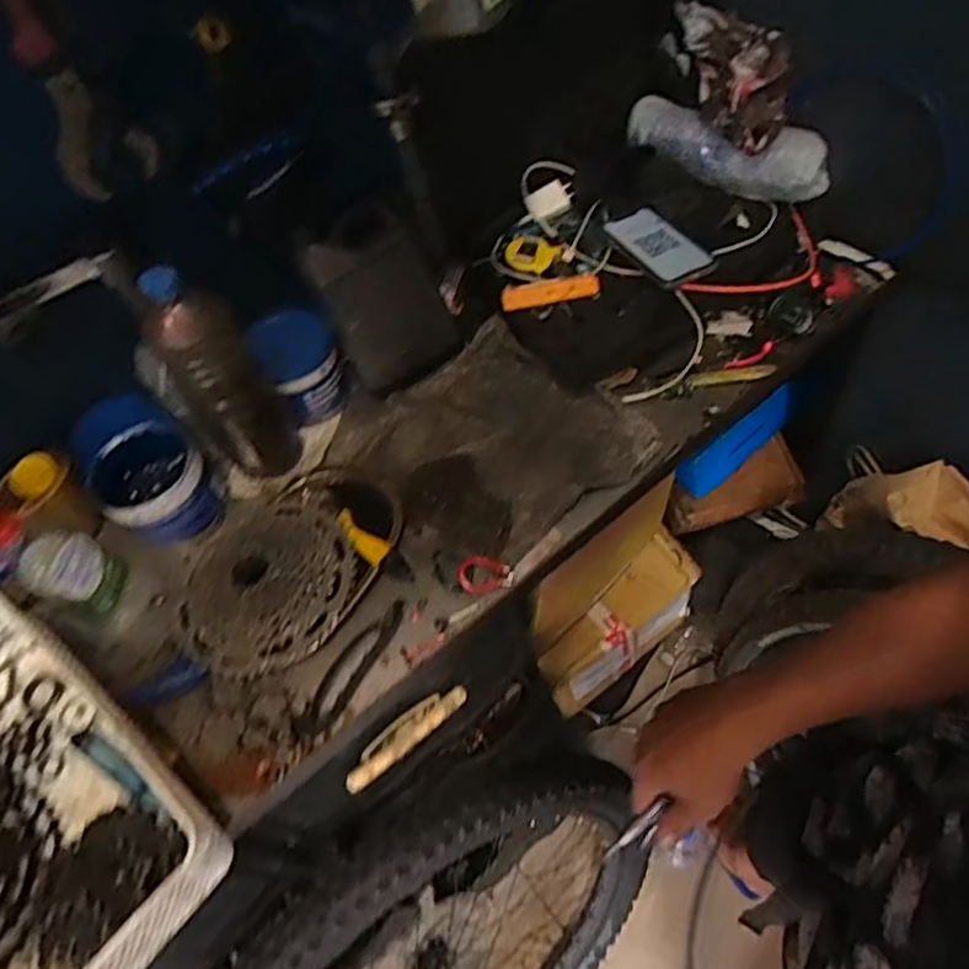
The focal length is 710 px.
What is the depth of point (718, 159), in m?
0.85
